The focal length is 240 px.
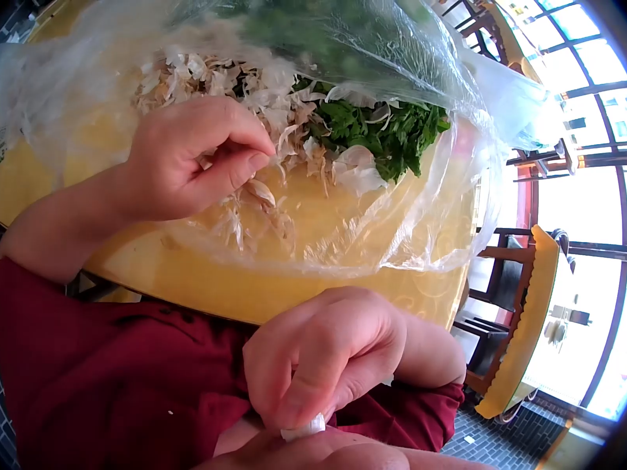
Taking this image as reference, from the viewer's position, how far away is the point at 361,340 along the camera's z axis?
90mm

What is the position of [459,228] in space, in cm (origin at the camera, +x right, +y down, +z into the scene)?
(21.8, -1.1, 31.1)

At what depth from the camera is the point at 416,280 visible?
0.955 feet

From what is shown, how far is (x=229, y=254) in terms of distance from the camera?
21.5 centimetres

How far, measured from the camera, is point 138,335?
0.132 m

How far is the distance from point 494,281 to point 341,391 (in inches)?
45.65

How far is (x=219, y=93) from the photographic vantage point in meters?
0.175

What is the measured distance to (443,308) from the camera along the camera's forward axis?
31.2 cm

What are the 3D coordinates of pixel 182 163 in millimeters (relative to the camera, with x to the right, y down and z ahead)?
(-71, -40, 114)

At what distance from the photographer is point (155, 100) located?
0.521 feet

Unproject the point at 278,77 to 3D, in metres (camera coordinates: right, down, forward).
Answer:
(-0.026, -0.130, 0.166)

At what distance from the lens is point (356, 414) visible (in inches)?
7.02

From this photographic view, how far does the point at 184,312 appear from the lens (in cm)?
19.8

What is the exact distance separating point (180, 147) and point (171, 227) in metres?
0.124

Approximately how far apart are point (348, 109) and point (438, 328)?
0.765ft

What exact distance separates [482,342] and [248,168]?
128.9 centimetres
